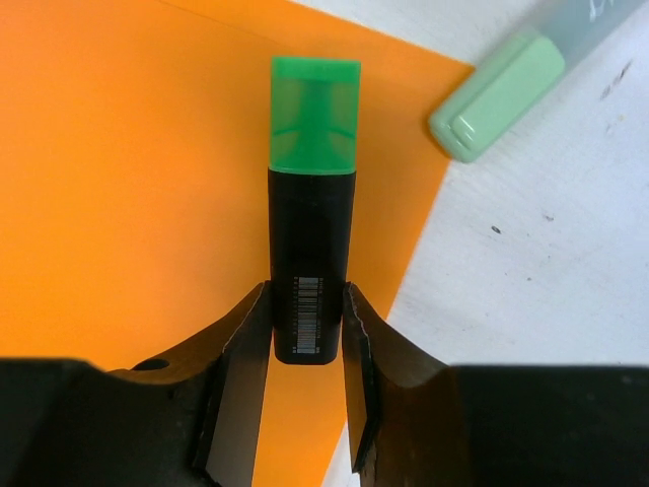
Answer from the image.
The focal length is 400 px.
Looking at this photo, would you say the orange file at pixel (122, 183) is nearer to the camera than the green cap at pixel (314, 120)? No.
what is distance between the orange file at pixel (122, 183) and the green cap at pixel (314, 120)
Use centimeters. About 8.9 cm.
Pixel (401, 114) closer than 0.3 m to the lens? Yes.
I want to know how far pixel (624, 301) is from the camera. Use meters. About 0.173 m.
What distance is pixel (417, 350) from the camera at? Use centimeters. About 8.6 cm.
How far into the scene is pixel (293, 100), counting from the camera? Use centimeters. About 11.0 cm.
